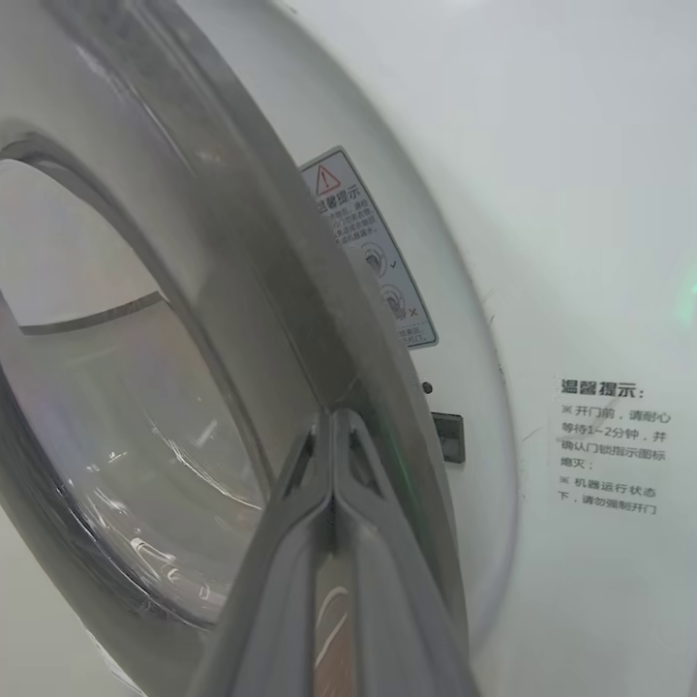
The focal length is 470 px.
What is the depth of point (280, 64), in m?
0.187
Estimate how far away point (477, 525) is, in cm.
22.4
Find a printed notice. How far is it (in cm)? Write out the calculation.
Position in the image: (346, 204)
Opposite edges: (320, 158), (423, 345)
Size in pixels = √((423 - 320)² + (345 - 158)²) = 213 px
True size ≈ 9.0 cm
Distance from the camera = focal length · true size / size in pixels = 470 · 9.0 / 213 = 19.9 cm
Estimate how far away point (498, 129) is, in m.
0.146
